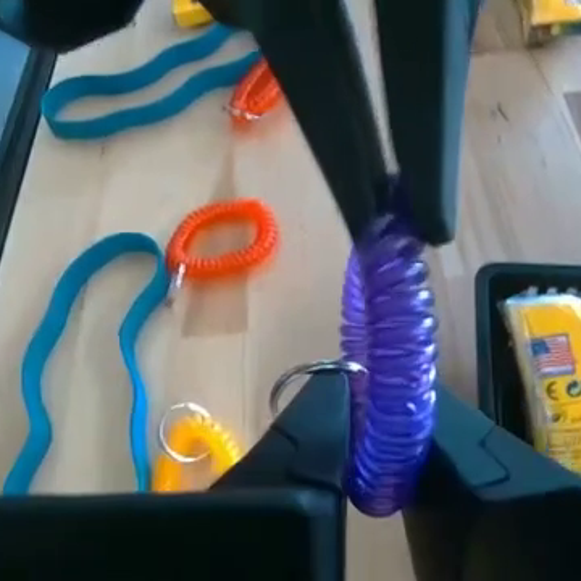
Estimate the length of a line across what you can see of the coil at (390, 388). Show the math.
Actual size ≈ 4.2 cm
Edges: (382, 219), (397, 510)
Size in pixels = sqrt((397 - 382)^2 + (510 - 219)^2) = 291 px
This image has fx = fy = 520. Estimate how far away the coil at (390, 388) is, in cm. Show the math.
Distance from the camera = focal length * actual size / size in pixels = 520 * 4.2 / 291 = 7.5 cm
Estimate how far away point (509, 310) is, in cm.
17.7
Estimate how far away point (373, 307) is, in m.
0.073
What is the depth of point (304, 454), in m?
0.066
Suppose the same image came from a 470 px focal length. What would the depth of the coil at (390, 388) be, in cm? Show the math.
Distance from the camera = focal length * actual size / size in pixels = 470 * 4.2 / 291 = 6.8 cm
